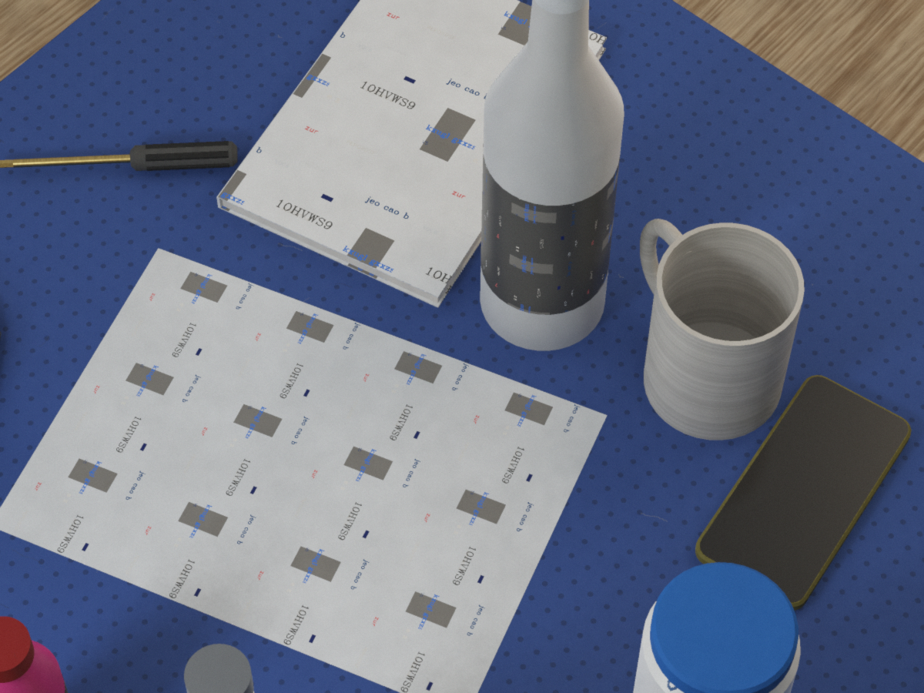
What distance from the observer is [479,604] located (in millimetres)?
1346

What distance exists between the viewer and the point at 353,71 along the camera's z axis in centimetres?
153.3

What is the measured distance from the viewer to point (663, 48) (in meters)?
1.560

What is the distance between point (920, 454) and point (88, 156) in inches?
21.35

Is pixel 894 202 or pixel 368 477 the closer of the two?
pixel 368 477

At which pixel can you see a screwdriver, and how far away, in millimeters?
(150, 157), 1491 millimeters

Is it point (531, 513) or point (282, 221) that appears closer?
point (531, 513)

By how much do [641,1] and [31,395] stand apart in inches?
18.95

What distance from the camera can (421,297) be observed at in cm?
145.5

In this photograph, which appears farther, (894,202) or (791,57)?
(791,57)

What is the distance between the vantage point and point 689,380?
1.358 m

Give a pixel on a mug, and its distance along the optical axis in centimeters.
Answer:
[723,304], 142.5 centimeters

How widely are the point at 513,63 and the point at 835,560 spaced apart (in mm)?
341

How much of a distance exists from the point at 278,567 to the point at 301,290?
188 mm

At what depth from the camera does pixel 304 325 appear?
1.445 meters

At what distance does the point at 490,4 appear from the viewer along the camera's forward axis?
1.563 m

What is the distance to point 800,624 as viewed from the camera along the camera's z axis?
1341 millimetres

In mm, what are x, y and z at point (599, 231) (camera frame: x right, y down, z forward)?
(78, -65, 1351)

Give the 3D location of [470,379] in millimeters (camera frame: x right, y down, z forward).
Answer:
(5, 20, 1425)
